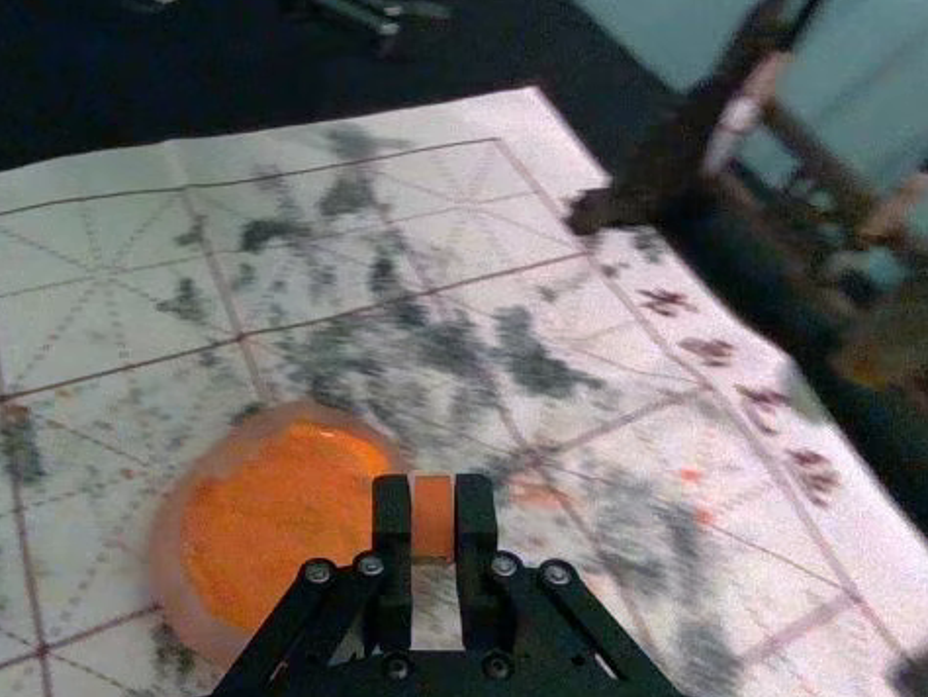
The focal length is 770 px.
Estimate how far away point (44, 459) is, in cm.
29.2
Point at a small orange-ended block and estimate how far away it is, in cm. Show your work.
Position in the image: (431, 490)
Edges: (433, 476), (433, 558)
Size in pixels = 558 − 476 = 82 px
Real size ≈ 1.5 cm
Distance = focal length × real size ÷ size in pixels = 770 × 1.5 ÷ 82 = 14.1 cm
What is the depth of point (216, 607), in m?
0.251
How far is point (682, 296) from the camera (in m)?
0.413
